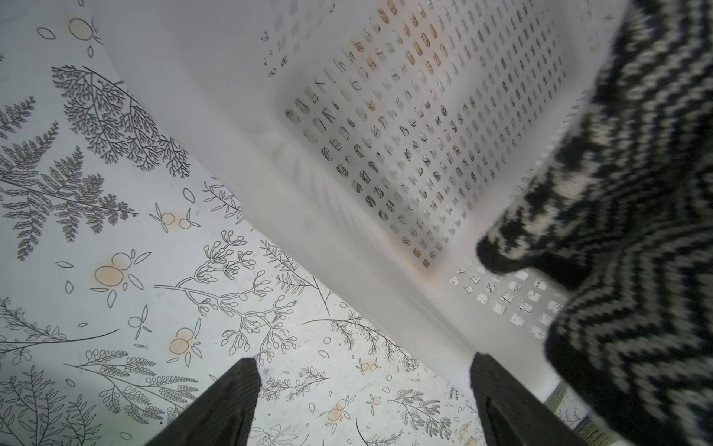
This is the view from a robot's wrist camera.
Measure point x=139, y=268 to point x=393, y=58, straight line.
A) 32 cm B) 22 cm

B) 22 cm

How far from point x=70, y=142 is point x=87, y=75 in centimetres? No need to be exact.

3 cm

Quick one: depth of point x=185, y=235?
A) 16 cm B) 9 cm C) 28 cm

A) 16 cm

